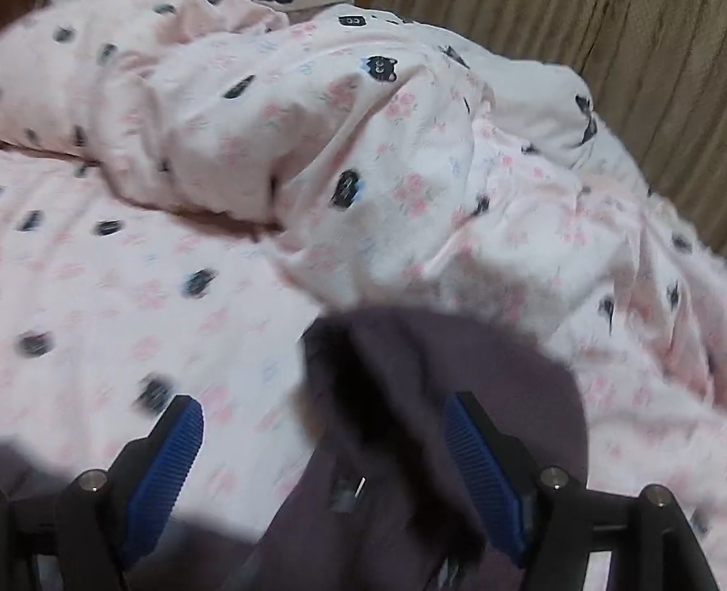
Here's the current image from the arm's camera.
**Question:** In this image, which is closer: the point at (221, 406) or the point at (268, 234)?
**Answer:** The point at (221, 406).

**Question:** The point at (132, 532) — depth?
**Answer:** 0.058 m.

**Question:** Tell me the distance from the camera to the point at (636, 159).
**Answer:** 1.444 m.

